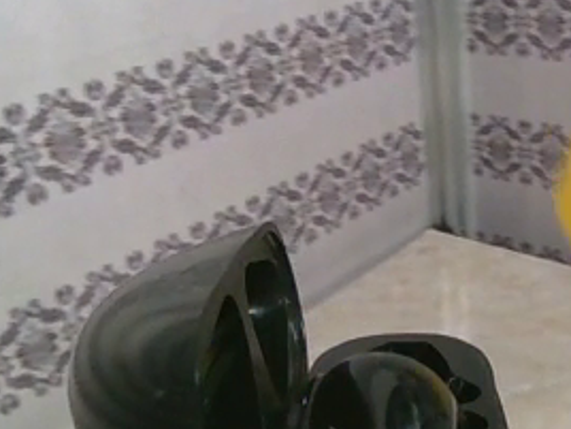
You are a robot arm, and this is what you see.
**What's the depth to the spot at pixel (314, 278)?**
From where the picture was taken, the spot at pixel (314, 278) is about 79.3 centimetres away.

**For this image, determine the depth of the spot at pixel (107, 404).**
Along the camera's viewing axis, the spot at pixel (107, 404) is 6.6 centimetres out.

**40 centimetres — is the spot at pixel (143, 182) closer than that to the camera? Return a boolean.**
false

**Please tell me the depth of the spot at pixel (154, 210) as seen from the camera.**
The distance between the lens and the spot at pixel (154, 210) is 65.5 centimetres.

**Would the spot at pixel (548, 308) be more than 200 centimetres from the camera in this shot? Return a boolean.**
false

